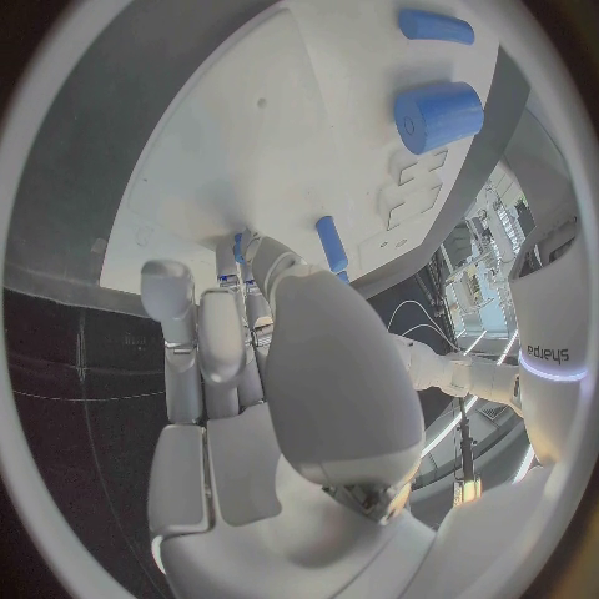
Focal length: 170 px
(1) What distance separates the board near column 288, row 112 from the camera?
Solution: About 7.1 centimeters from the camera.
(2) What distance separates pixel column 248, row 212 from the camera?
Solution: About 12.7 centimeters from the camera.
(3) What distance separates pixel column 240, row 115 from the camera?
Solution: About 6.5 centimeters from the camera.
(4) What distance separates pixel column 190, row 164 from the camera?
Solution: About 7.6 centimeters from the camera.
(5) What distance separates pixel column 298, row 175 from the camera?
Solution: About 11.1 centimeters from the camera.
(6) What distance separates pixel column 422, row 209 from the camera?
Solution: About 15.4 centimeters from the camera.
